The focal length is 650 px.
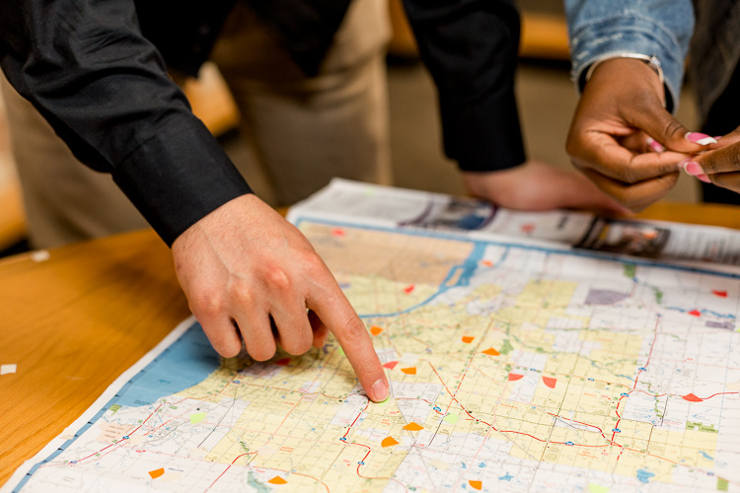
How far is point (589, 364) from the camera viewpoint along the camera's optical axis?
1.99 ft

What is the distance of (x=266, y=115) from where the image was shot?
1284mm

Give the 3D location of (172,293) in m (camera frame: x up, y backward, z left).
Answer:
(-0.06, -0.79, 0.24)

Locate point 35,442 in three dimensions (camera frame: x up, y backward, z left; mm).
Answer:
(-165, -547, 282)

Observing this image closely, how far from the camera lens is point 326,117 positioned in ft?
4.19

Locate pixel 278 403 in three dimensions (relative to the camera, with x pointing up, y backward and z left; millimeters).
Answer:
(-142, -587, 82)

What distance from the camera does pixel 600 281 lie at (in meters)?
0.74

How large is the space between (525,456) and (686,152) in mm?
361

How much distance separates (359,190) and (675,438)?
608mm

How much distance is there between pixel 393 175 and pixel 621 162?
1626mm

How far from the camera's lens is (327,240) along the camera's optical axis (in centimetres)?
87

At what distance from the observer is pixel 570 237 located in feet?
2.78

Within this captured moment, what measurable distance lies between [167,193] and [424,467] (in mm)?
339

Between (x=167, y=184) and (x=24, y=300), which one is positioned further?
(x=24, y=300)

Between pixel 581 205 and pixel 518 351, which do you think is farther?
pixel 581 205

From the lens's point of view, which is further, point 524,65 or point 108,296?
point 524,65

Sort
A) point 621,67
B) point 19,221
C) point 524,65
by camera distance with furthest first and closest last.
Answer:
point 524,65, point 19,221, point 621,67

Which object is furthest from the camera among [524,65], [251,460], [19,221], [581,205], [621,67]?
[524,65]

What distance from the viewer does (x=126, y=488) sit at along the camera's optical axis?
493 millimetres

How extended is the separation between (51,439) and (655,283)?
2.05ft

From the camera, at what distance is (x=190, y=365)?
650 millimetres

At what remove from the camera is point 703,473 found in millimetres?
478

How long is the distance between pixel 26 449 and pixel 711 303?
2.19 ft
